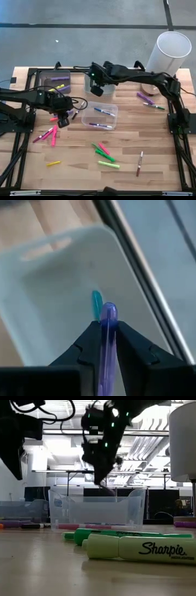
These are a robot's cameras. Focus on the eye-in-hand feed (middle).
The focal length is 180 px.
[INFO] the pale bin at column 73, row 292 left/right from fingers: Left 3.8 centimetres.
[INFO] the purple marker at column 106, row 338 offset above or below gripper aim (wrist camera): Down 0.2 centimetres.
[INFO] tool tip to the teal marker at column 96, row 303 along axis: 13.2 centimetres.
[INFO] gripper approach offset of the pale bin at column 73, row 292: 13.5 centimetres.
